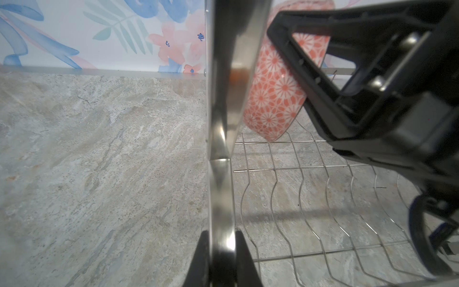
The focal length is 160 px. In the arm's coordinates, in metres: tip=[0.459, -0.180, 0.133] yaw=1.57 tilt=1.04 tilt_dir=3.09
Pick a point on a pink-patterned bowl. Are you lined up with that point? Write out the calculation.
Pink-patterned bowl: at (273, 94)
Going straight down, the gripper lands at: (224, 240)
Gap right in the image ~ 0.032 m
Gap up in the image ~ 0.082 m
Image right, in the arm's axes = (cos(yaw), sin(yaw)) = (cos(1.57), sin(1.57)) = (0.001, 1.000)
Image up, in the arm's axes = (-sin(yaw), cos(yaw)) = (-1.000, 0.001)
Move = gap right * image right + gap up * image up = 0.032 * (0.001, 1.000) + 0.082 * (-1.000, 0.001) = (-0.082, 0.032) m
Goal = tip + move = (0.459, -0.180) + (-0.082, 0.032) = (0.377, -0.148) m
Length of the move = sqrt((-0.082)**2 + 0.032**2) = 0.088 m
Lined up (within 0.02 m)? 0.088 >= 0.02, so no
